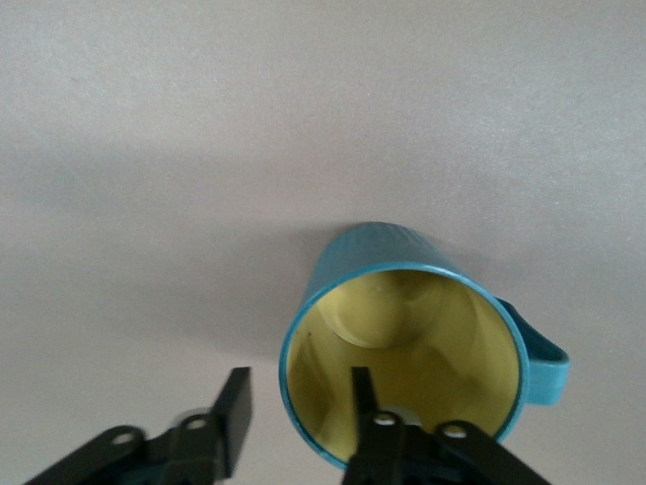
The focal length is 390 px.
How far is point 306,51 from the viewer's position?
0.20 metres

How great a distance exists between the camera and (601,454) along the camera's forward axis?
0.24m

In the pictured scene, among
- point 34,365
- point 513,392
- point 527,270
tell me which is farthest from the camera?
point 34,365

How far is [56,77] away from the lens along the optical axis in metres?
0.20

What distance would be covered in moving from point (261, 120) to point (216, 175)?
38mm

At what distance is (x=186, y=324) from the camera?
0.23 m

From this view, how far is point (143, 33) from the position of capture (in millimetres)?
198

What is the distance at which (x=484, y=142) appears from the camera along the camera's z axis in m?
0.20

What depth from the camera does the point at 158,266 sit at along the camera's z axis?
0.23m

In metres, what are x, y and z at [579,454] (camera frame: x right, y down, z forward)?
(0.160, 0.132, 0.241)

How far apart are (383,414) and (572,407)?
18.5 cm

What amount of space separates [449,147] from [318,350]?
12.2 centimetres

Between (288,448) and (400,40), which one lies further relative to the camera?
(288,448)

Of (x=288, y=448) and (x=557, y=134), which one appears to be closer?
(x=557, y=134)

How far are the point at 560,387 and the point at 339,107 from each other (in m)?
0.16

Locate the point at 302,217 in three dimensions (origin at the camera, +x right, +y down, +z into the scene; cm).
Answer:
(-1.1, -1.4, 21.4)

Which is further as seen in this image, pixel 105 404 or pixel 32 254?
pixel 105 404

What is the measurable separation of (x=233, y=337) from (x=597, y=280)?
21.1cm

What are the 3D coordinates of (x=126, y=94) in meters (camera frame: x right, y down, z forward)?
(-0.103, -0.077, 0.205)

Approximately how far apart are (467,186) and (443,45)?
0.07 metres

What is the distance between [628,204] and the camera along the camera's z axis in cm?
20.7

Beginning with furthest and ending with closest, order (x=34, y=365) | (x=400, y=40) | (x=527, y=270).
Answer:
(x=34, y=365), (x=527, y=270), (x=400, y=40)

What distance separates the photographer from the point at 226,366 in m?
0.24
